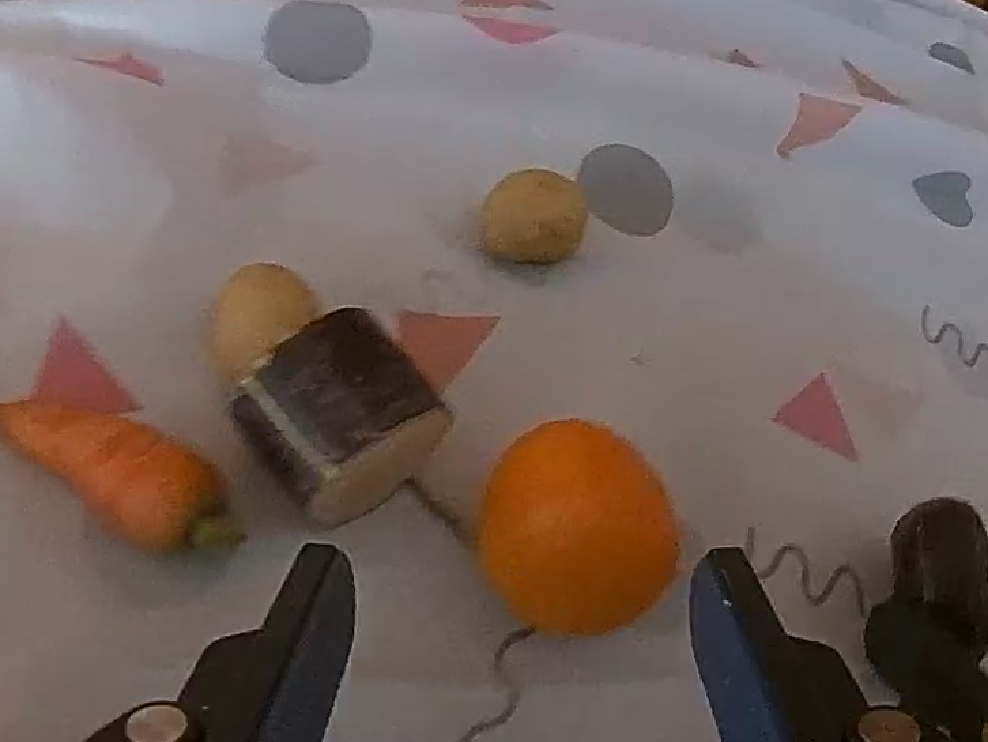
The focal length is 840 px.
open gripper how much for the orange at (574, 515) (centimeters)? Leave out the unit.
3.5
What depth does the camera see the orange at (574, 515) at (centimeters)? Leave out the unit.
13.9
